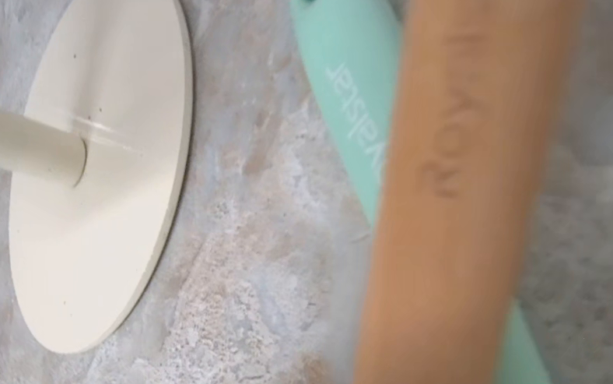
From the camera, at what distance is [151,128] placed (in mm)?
178

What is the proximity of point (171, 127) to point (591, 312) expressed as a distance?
12.7 cm

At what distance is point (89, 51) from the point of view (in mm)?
223

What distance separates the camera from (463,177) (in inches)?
2.86

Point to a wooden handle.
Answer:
(456, 227)

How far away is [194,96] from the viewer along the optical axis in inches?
6.80

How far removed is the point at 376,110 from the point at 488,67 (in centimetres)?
3.6

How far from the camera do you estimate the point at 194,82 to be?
0.174 m

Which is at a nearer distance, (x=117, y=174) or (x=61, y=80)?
(x=117, y=174)

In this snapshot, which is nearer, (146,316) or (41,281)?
(146,316)

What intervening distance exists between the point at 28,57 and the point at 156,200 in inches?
6.60

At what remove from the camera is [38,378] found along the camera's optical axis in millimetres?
211

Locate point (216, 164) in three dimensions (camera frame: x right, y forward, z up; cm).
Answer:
(-2.7, 15.8, 0.6)

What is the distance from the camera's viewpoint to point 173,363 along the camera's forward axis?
0.152 metres

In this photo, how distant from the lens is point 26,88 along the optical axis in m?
0.279

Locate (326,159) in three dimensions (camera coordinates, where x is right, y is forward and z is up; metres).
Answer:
(0.004, 0.130, 0.006)

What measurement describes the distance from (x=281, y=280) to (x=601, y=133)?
0.233 ft
